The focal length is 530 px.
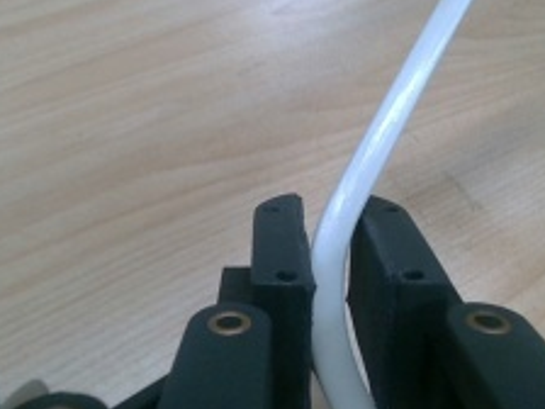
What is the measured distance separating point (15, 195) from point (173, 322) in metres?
0.075

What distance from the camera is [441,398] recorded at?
2.96 inches

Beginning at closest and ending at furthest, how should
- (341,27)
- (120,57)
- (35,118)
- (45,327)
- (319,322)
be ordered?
(319,322)
(45,327)
(35,118)
(120,57)
(341,27)

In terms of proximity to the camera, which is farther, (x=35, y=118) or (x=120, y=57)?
(x=120, y=57)

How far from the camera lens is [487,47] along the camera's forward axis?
9.67 inches

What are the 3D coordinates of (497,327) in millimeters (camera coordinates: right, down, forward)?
(31, 17, 72)

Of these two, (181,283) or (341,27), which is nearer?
(181,283)

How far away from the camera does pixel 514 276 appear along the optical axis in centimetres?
18.3

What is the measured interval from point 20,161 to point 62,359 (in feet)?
0.255

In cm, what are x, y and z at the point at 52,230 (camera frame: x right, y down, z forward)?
(-7.5, 0.9, 18.0)

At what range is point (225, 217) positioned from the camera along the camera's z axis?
18.8 centimetres

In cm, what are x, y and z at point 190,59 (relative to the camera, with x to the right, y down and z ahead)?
(-3.5, -6.2, 22.7)

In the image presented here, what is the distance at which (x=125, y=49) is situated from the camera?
22.8 cm

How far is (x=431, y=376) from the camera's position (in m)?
0.079

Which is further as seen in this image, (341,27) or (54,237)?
(341,27)

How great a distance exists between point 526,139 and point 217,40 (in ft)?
0.453

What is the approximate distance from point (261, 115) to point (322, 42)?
0.173 ft

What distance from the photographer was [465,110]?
223 millimetres

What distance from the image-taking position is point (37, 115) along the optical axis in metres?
0.206

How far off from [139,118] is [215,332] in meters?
0.154

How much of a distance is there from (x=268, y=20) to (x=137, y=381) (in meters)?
0.168

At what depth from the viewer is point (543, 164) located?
0.692 feet

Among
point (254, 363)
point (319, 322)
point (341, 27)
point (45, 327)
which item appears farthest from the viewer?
point (341, 27)
